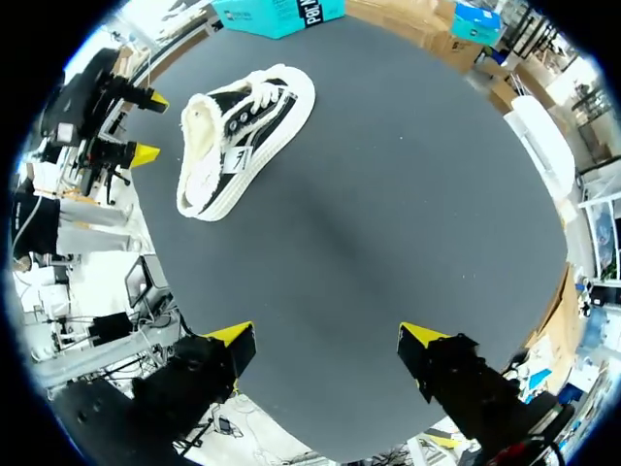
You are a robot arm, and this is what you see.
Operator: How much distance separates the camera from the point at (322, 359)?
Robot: approximately 23.6 centimetres
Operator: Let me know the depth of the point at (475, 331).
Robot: approximately 22.1 centimetres
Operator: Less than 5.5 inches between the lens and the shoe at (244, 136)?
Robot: nope
